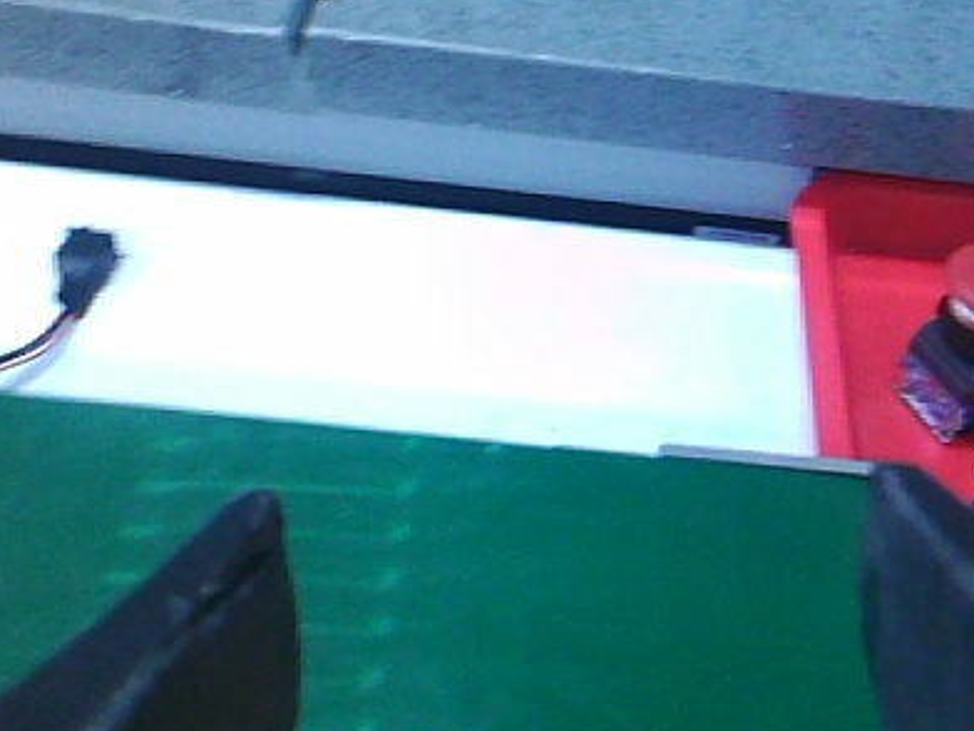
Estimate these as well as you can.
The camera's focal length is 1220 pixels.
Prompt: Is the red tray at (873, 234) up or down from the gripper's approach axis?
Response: down

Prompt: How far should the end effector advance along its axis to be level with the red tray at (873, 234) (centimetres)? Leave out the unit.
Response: 40.8

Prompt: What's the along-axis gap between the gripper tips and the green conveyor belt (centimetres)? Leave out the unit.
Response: 17.4

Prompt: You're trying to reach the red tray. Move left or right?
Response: right

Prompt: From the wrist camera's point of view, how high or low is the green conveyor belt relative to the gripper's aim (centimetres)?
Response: down: 15.2

